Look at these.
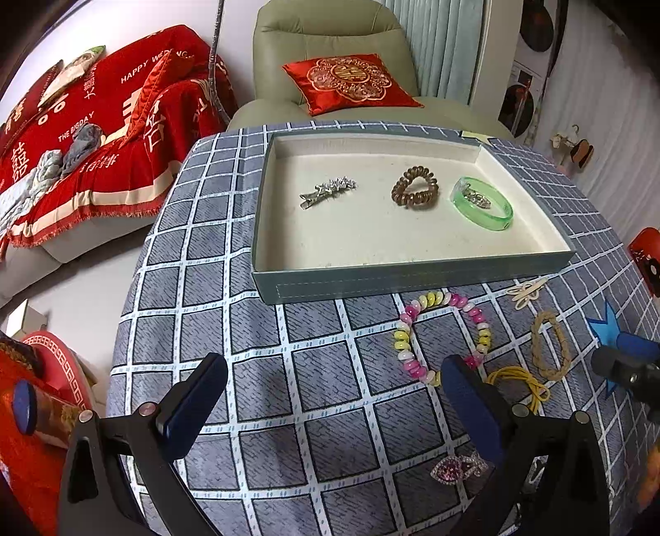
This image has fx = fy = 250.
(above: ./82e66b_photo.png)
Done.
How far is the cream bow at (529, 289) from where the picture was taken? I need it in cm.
17.3 centimetres
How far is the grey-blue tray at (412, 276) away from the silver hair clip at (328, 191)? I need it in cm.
11.7 centimetres
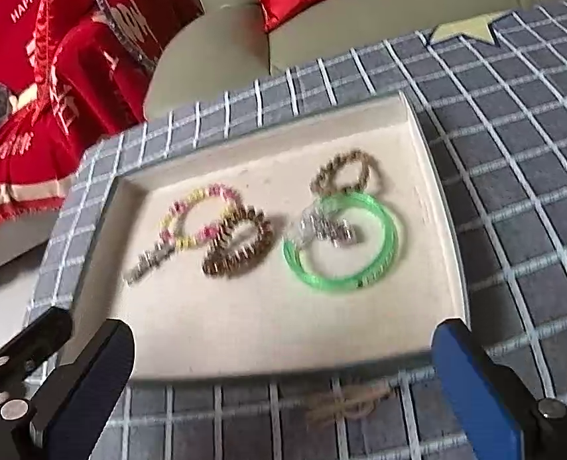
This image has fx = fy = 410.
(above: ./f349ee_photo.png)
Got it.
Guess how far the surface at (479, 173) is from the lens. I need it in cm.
27.0 centimetres
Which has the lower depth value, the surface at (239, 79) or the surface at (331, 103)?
The surface at (331, 103)
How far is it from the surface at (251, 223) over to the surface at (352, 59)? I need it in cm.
23.0 centimetres
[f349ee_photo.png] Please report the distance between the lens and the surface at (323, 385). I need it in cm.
22.8 centimetres
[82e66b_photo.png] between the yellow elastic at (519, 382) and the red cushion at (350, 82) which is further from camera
The red cushion
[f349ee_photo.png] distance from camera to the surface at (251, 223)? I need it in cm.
32.1 centimetres
